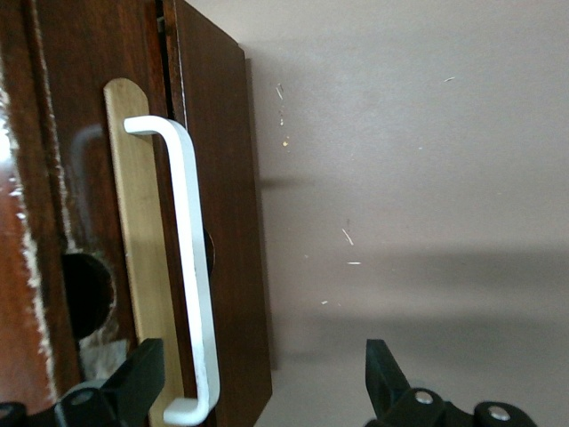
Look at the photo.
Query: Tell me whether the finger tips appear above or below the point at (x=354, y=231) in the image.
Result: below
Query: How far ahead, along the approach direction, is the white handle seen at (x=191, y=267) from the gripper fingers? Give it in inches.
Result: 0.3 inches
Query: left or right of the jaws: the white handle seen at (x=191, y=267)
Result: left
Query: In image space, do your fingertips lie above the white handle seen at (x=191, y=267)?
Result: no
